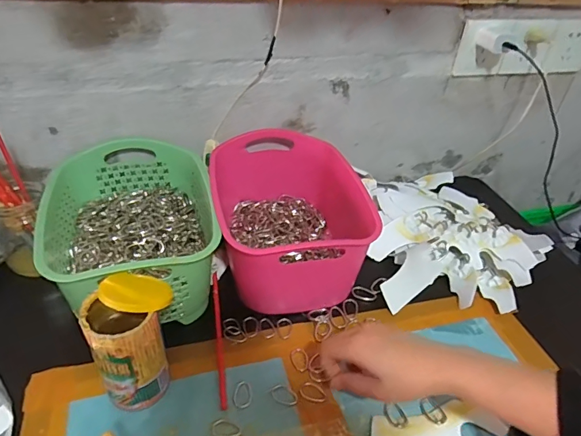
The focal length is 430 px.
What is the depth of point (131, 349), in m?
0.39
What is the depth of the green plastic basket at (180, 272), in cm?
55.7
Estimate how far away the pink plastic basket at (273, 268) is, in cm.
60.0
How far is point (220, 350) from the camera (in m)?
0.51
